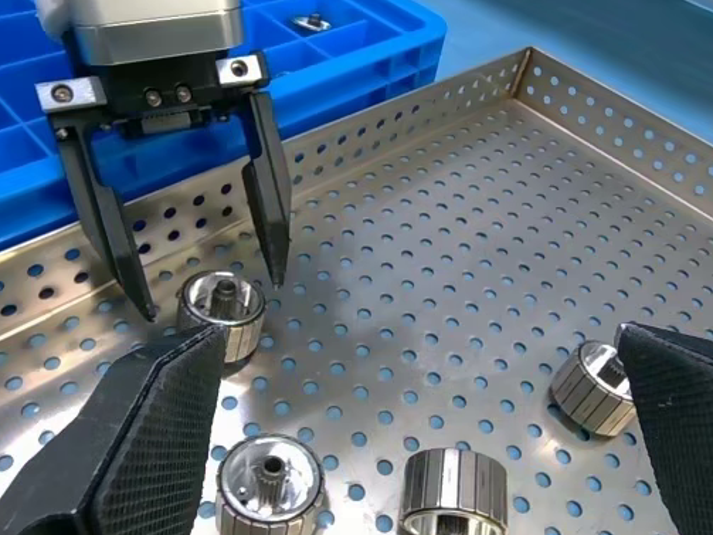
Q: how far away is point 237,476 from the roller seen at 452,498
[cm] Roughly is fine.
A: It comes to 7 centimetres.
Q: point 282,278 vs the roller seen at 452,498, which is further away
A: I think point 282,278.
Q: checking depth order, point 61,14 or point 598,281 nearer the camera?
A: Point 61,14 sits closer.
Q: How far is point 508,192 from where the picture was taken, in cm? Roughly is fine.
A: 34 centimetres, roughly.
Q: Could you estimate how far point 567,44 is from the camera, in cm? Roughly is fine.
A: Somewhere near 48 centimetres.
